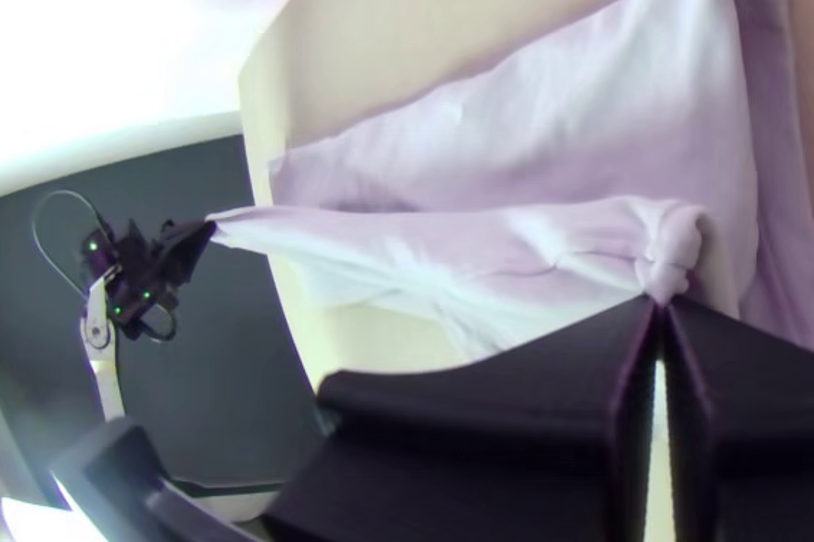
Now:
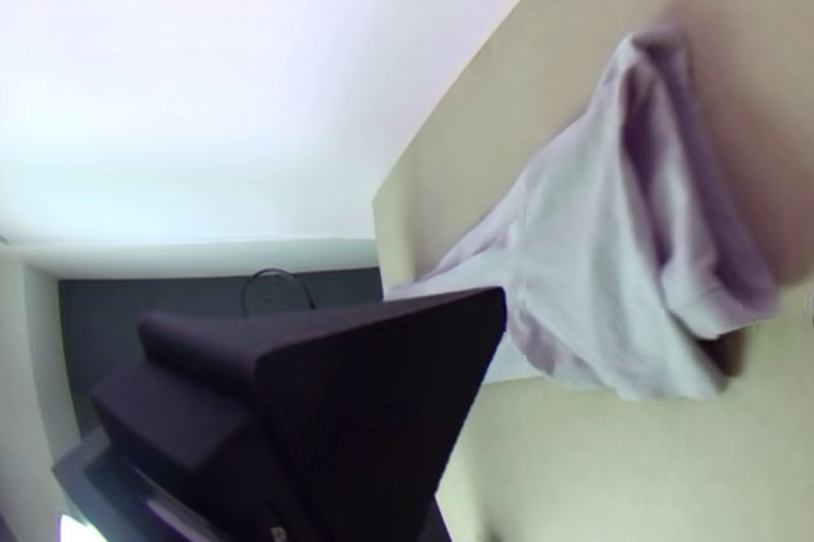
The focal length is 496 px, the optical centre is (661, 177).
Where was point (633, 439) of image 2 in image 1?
hidden
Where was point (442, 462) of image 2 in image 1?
on the gripper
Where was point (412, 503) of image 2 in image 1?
on the gripper
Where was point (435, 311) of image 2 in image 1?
on the gripper
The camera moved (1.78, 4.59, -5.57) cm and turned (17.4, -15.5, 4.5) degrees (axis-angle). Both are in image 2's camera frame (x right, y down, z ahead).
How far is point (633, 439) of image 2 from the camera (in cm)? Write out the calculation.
In image 1: hidden, so can't triangulate
Depth ~ 31.1 cm
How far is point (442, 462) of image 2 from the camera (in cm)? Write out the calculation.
In image 1: it moves with the camera, so can't triangulate
Depth ~ 7.4 cm
